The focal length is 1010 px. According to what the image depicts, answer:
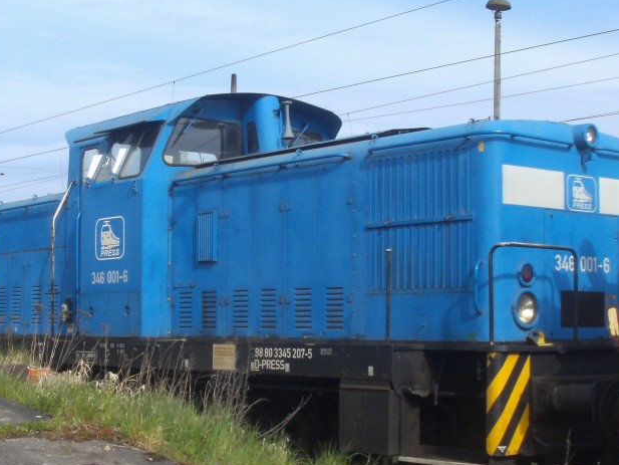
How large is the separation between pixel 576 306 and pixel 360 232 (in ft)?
6.59

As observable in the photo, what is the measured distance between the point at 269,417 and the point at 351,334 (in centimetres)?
148

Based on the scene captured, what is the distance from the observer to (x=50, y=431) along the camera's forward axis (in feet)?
28.7

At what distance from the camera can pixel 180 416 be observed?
899 cm

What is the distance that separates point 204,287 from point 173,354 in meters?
0.78

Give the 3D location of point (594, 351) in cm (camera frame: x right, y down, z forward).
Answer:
(235, 98, 832)

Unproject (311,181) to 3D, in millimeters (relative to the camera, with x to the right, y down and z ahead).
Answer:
(18, -485, 9594)

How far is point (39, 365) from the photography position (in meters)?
11.9

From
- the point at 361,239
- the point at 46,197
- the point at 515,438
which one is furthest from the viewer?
the point at 46,197

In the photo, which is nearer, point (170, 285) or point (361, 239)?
point (361, 239)

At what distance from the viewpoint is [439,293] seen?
8.35 m

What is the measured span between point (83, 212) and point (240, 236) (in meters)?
2.50

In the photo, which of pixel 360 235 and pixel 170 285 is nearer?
pixel 360 235

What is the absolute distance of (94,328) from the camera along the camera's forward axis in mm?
11467

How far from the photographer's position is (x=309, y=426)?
9588 mm

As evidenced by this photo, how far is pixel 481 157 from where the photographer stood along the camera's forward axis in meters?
8.16

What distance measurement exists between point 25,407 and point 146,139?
319 centimetres

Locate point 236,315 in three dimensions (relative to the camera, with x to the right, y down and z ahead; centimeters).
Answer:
(-75, 85, 1020)

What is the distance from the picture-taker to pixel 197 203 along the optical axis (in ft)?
35.3

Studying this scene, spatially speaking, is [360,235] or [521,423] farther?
[360,235]

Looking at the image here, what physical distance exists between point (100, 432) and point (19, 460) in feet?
4.40

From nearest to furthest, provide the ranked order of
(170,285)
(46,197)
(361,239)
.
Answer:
(361,239) < (170,285) < (46,197)

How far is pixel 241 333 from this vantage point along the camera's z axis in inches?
398
